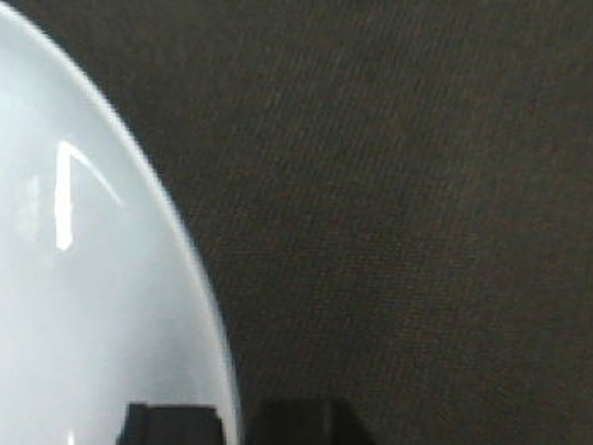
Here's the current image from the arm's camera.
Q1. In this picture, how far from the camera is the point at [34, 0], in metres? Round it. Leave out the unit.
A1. 0.29

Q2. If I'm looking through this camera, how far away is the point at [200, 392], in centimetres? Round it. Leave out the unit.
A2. 13

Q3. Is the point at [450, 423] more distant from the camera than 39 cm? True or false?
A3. False

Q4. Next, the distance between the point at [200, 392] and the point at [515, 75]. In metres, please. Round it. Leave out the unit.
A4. 0.21

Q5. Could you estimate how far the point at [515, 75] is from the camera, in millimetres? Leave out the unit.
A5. 301

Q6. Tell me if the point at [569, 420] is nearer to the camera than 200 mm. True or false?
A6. False

